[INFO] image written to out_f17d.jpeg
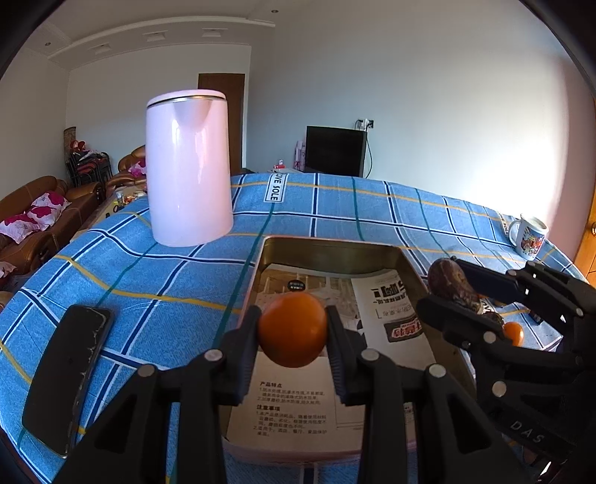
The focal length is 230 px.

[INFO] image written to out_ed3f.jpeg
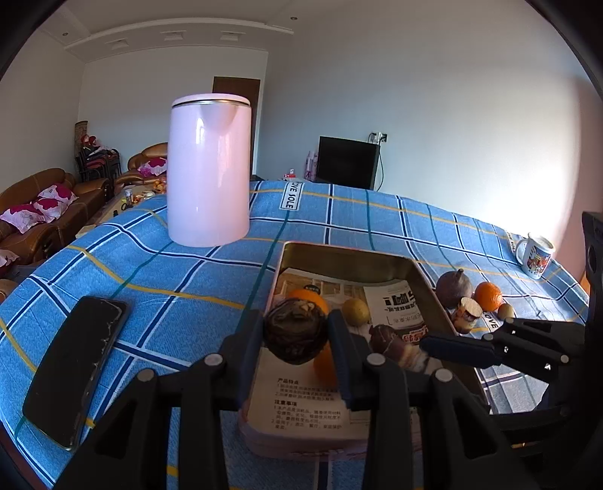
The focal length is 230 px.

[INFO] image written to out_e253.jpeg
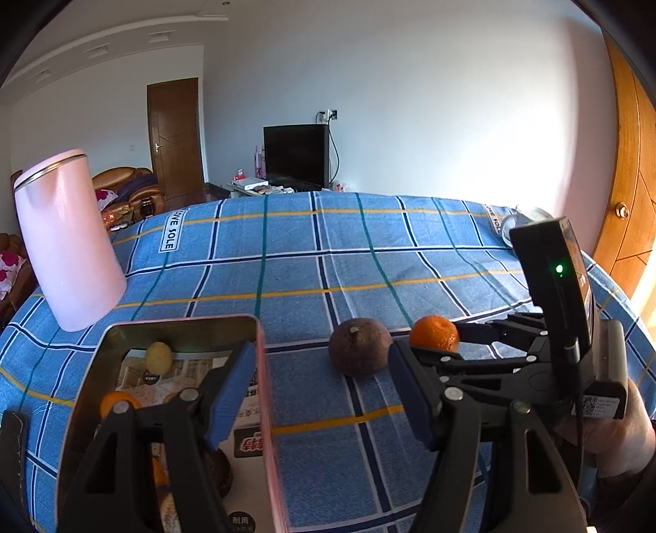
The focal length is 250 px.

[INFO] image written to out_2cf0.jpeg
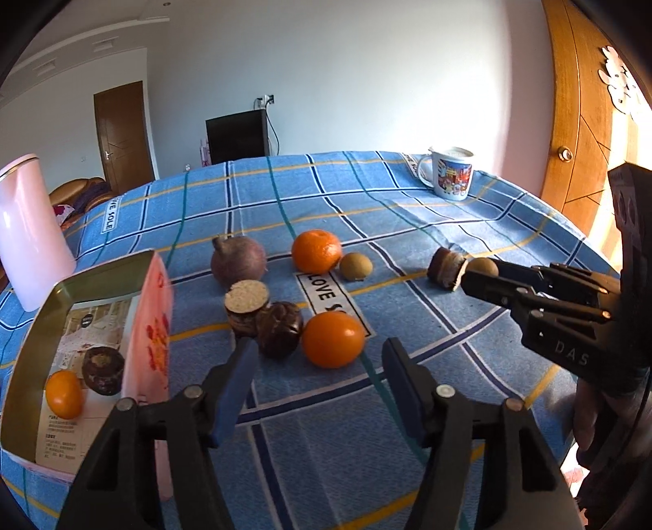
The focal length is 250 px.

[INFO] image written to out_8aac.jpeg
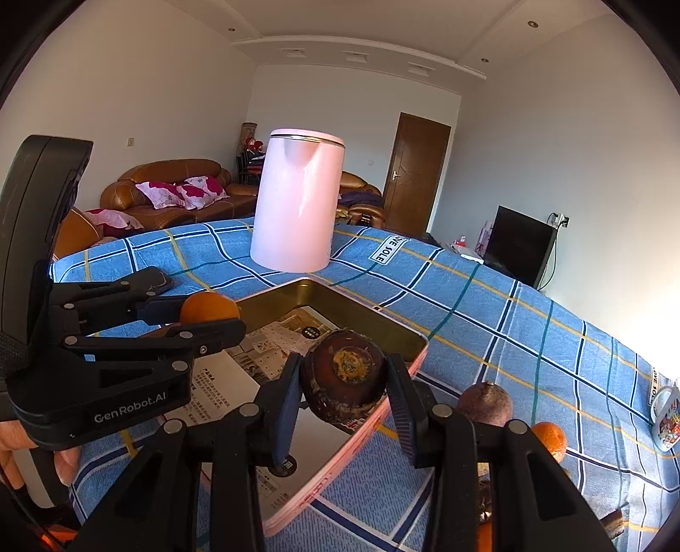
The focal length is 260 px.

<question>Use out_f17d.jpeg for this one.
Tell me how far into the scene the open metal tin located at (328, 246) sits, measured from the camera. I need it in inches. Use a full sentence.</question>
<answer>Relative to the camera, the open metal tin located at (328, 246) sits at a depth of 9.6 inches.</answer>
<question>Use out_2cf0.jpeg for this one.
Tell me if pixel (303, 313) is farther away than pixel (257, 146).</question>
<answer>No.</answer>
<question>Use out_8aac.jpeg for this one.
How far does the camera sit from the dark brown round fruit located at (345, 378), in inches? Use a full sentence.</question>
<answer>From the lens, the dark brown round fruit located at (345, 378) is about 3.8 inches away.</answer>
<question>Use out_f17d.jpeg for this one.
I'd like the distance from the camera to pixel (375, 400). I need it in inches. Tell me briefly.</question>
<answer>The picture puts pixel (375, 400) at a depth of 2.2 inches.</answer>
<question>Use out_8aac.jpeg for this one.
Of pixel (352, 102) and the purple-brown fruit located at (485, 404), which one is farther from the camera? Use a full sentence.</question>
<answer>Between the purple-brown fruit located at (485, 404) and pixel (352, 102), the one lying at greater depth is pixel (352, 102).</answer>
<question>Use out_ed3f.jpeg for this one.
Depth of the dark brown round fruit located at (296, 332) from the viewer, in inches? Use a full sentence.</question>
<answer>The dark brown round fruit located at (296, 332) is at a depth of 4.4 inches.</answer>
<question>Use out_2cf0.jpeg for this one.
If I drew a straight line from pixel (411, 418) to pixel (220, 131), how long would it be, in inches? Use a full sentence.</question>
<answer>The actual distance between pixel (411, 418) and pixel (220, 131) is close to 84.0 inches.</answer>
